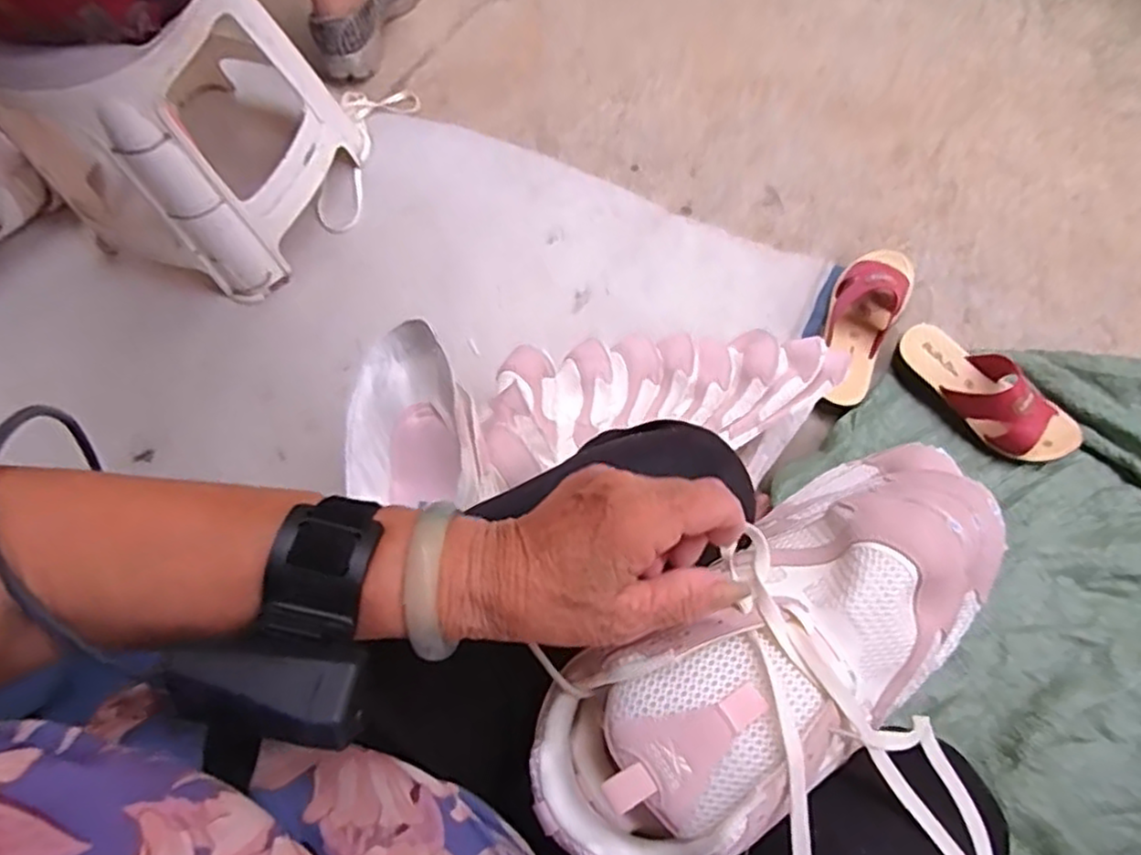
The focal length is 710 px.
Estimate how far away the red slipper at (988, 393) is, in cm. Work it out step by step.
Edge pixels: (913, 325), (1060, 459)
Real size across the view ≈ 23.1 cm
Size in pixels = √((1060 − 913)² + (459 − 325)²) = 199 px
Distance = focal length × real size ÷ size in pixels = 710 × 23.1 ÷ 199 = 82.4 cm
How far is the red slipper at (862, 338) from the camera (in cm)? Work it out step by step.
Edge pixels: (894, 251), (826, 404)
Real size across the view ≈ 20.1 cm
Size in pixels = √((894 − 826)² + (404 − 251)²) = 167 px
Distance = focal length × real size ÷ size in pixels = 710 × 20.1 ÷ 167 = 85.5 cm
